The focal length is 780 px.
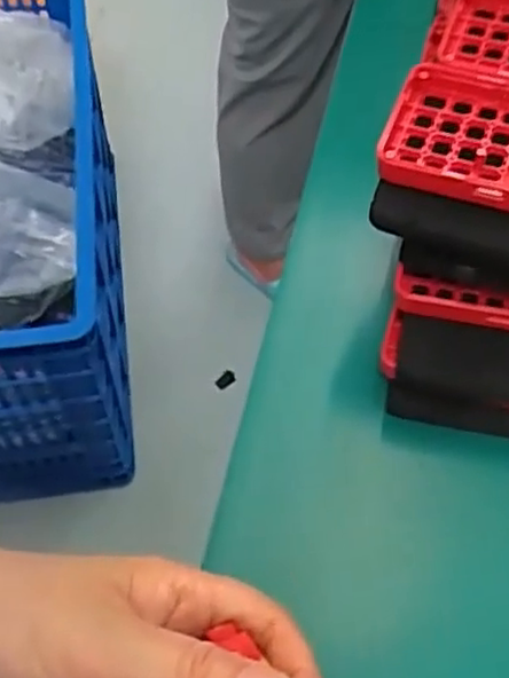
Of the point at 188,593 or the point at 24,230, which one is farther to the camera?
the point at 24,230

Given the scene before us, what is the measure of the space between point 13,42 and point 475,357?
112.9cm

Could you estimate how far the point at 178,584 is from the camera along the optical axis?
273 millimetres

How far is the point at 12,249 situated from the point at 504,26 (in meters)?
0.737

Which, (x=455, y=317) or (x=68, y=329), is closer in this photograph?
(x=455, y=317)

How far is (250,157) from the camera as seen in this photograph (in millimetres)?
1130

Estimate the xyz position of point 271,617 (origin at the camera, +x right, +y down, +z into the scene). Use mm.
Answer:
(6, 96, 269)

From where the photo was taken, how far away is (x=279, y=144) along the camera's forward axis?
1095 millimetres

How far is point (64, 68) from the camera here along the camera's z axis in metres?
1.283

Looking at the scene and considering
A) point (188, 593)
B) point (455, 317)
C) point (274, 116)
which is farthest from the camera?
point (274, 116)

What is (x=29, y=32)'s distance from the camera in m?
1.246

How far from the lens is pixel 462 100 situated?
339mm

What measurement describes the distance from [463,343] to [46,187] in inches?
34.42

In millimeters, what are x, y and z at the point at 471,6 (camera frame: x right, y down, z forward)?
(106, -162, 374)

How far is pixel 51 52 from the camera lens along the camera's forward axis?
126.9 centimetres

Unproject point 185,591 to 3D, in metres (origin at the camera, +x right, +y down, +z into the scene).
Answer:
(-0.023, 0.087, 0.272)

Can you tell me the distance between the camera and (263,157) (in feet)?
3.690

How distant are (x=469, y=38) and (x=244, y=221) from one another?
90.9 cm

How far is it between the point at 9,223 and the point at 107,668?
0.804 metres

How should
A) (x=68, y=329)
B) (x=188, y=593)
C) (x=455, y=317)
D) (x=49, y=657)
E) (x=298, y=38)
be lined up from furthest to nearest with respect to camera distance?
(x=298, y=38) → (x=68, y=329) → (x=455, y=317) → (x=188, y=593) → (x=49, y=657)

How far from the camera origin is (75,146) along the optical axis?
4.063ft

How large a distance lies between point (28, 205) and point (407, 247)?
2.509 feet
